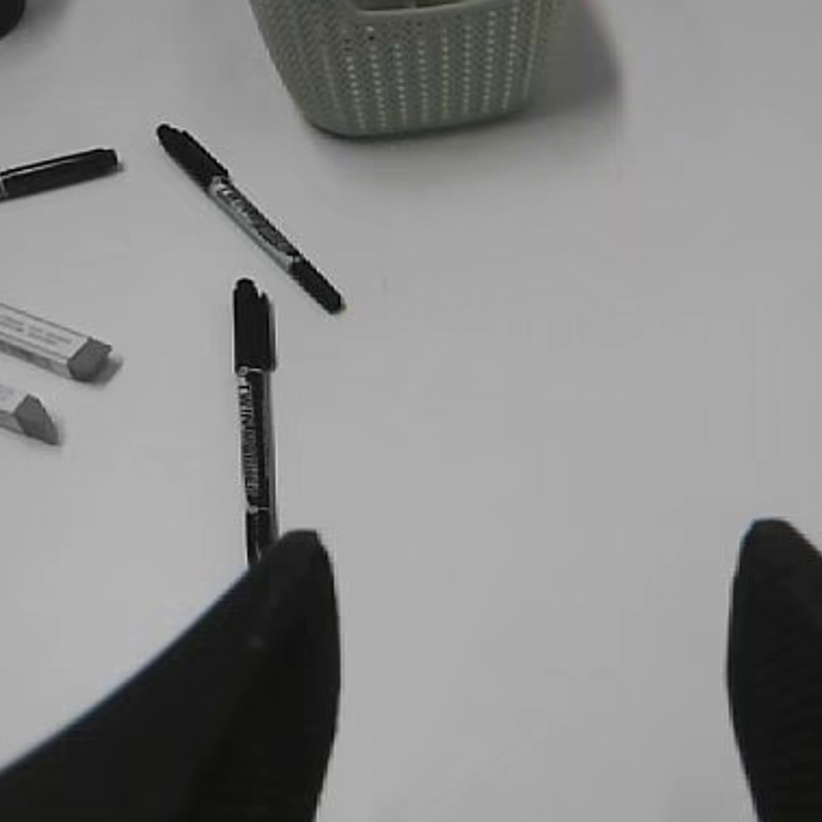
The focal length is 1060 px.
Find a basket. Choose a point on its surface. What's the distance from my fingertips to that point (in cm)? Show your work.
Where the fingertips would meet: pixel (540, 607), depth ≈ 12.1 cm
Basket: pixel (408, 18), depth ≈ 45.1 cm
Forward = object depth − fingertip depth = 45.1 − 12.1 = 33.0 cm
Right of the fingertips ≈ -5.9 cm
Down from the fingertips ≈ -18.0 cm
Distance = √(forward² + right² + down²) = √(33.0² + (-5.9)² + (-18.0)²) = 38.1 cm
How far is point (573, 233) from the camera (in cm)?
48.1
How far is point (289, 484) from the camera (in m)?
0.40
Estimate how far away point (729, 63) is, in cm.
55.7
